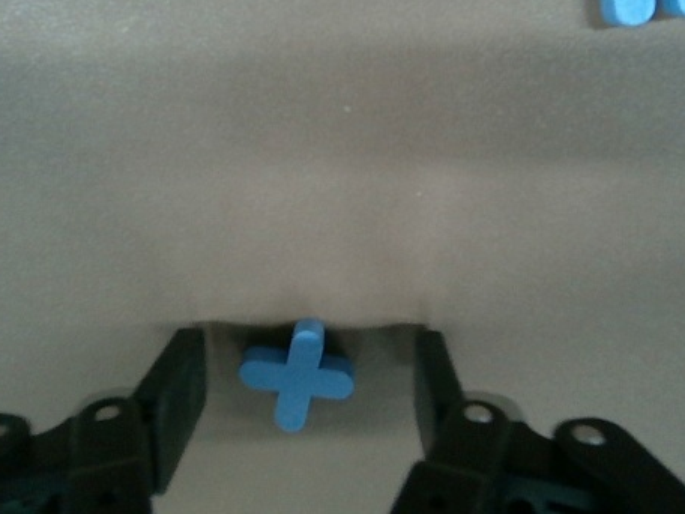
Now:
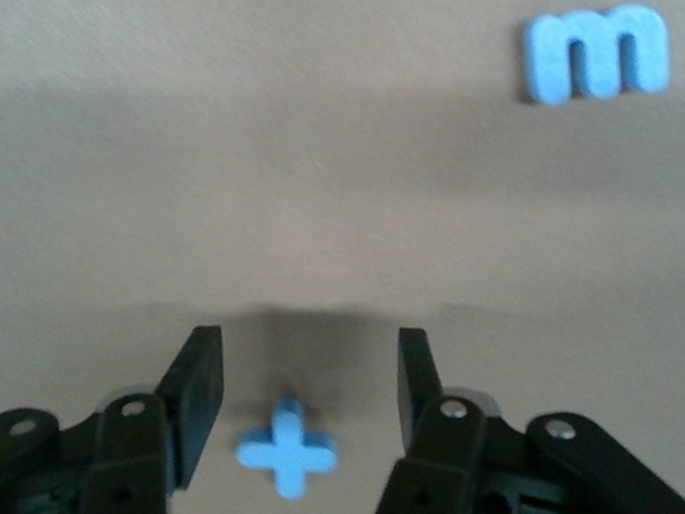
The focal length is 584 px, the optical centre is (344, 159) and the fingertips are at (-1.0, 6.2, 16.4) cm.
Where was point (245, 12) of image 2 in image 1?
out of view
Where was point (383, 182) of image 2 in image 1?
[424, 128]
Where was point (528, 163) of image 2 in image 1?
[599, 101]
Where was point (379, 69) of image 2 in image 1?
out of view
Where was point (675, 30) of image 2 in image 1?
out of view
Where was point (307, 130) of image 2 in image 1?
[332, 68]
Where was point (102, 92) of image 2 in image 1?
[86, 37]
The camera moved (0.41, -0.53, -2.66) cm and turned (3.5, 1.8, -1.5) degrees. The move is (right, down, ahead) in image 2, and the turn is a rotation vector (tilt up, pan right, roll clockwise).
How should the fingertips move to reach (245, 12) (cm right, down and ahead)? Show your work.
Match in image 1: out of view, so can't triangulate
Estimated depth: about 16.2 cm
Right of the camera = (x - centre x) * depth / focal length = (245 - 344) * 16.2 / 584 = -2.7 cm
Down from the camera = (y - centre y) * depth / focal length = (12 - 159) * 16.2 / 584 = -4.1 cm
Offset = (right, down, depth) - fingertips = (-2.7, -4.1, 16.2) - (-1.0, 6.2, 16.4) = (-1.7, -10.3, -0.2) cm
Would the fingertips close on that exact spot? no
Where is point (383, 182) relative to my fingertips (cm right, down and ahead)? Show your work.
Match in image 1: (424, 128)
Lens distortion: small
With the camera's turn undone = (424, 128) rotated by (-3.5, -1.8, 1.5) degrees = (406, 166)
Shift in x = 406 - 383 = 23 px
Pixels from centre = 406 - 344 = 62 px
Depth = (focal length * move right - pixels from centre * move ahead) / shift = (584 * 0.41 - 62 * (-2.66)) / 23 = (239.44 - (-164.92)) / 23 = 404.36 / 23 = 17.6 cm
Right of the camera = (x - centre x) * depth / focal length = (383 - 344) * 17.6 / 584 = 1.2 cm
Down from the camera = (y - centre y) * depth / focal length = (182 - 159) * 17.6 / 584 = 0.7 cm
Offset = (right, down, depth) - fingertips = (1.2, 0.7, 17.6) - (-1.0, 6.2, 16.4) = (2.2, -5.5, 1.2) cm
Would the fingertips close on that exact spot? no
